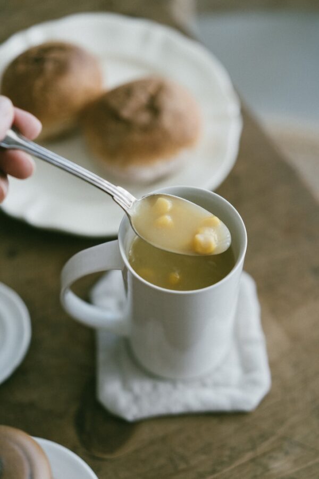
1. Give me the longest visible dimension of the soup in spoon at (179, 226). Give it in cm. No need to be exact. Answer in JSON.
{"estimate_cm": 6}
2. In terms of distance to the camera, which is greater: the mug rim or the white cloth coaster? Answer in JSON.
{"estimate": "white cloth coaster"}
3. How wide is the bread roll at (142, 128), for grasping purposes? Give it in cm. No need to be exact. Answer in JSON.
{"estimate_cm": 8}
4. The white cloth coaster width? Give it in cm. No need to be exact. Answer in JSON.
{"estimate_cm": 11}
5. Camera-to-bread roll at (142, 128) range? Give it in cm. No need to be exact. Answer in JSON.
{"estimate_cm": 63}
